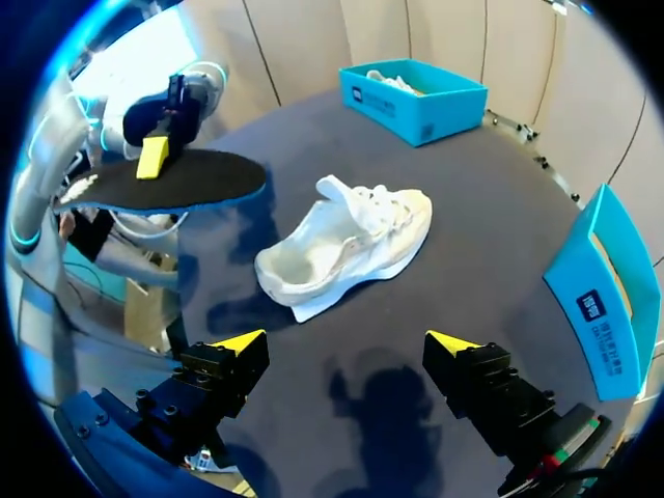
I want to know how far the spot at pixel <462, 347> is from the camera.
The spot at pixel <462, 347> lies at roughly 8.5 cm from the camera.
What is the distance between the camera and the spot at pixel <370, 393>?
In this image, the depth of the spot at pixel <370, 393> is roughly 25.6 cm.
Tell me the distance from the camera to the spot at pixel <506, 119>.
Looking through the camera, the spot at pixel <506, 119> is about 167.5 cm away.
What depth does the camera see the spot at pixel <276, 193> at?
The z-distance from the camera to the spot at pixel <276, 193> is 46.0 cm.
